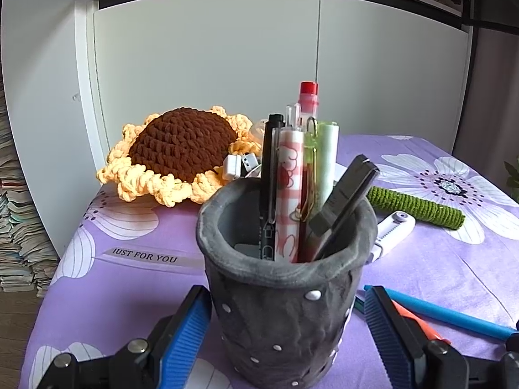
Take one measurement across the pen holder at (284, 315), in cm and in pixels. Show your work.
Actual size ≈ 5.5 cm
Edges: (206, 274), (352, 302)
Size in the image = √((352 - 206)² + (302 - 274)²) = 149 px
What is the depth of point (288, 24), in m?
0.53
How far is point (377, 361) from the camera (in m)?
0.15
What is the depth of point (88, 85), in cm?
44.9
